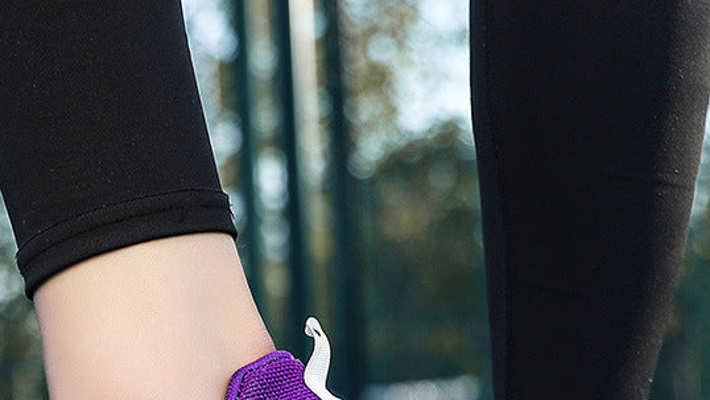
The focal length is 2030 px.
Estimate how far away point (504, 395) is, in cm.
82.1
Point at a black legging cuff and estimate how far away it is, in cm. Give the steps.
Pixel: (123, 230)
Edges: (17, 259), (228, 198)
Size in the image = sqrt((228 - 17)**2 + (259 - 198)**2) = 220 px
True size ~ 7.7 cm
Distance from the camera = focal length * true size / size in the image = 2030 * 7.7 / 220 = 71.0 cm
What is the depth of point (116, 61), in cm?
71.4
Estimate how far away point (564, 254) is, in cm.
79.7
